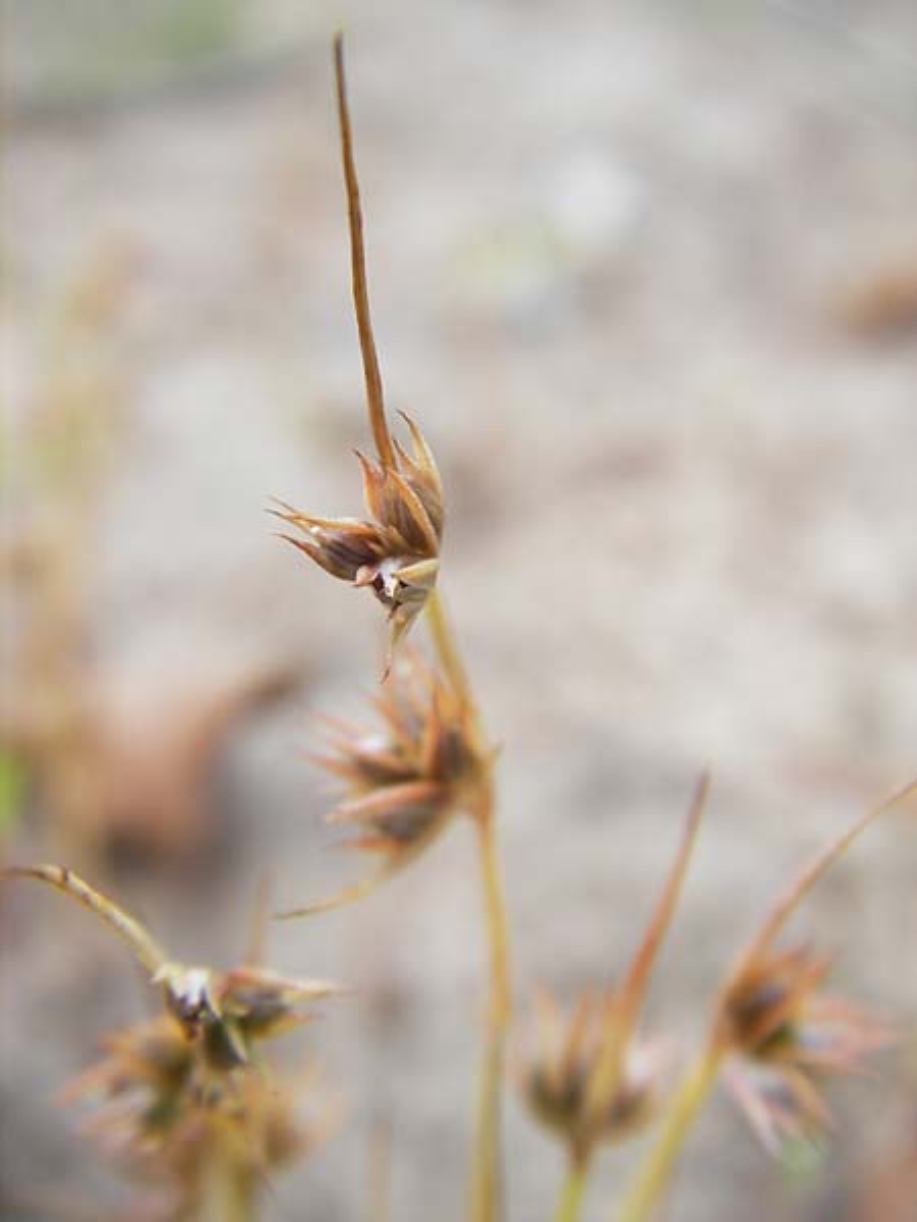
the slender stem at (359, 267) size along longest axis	1.3 cm.
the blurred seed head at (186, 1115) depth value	9.1 cm.
